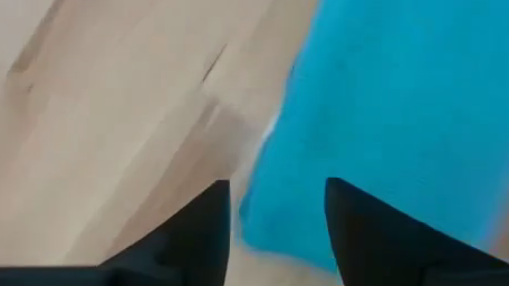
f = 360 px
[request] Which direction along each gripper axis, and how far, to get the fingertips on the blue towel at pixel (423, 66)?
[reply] Right: 6.7 cm / up: 2.9 cm / forward: 5.8 cm
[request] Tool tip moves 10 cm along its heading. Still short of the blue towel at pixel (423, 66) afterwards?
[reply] Nope
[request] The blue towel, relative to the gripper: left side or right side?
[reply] Right
